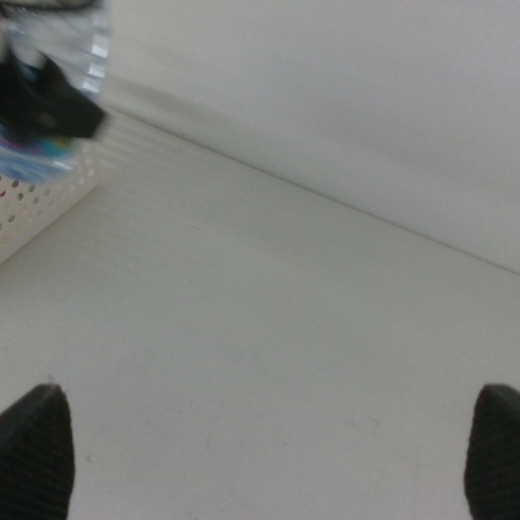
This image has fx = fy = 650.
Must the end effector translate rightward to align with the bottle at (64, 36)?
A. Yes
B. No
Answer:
B. No
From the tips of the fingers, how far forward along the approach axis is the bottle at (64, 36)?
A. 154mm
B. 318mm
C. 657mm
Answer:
B. 318mm
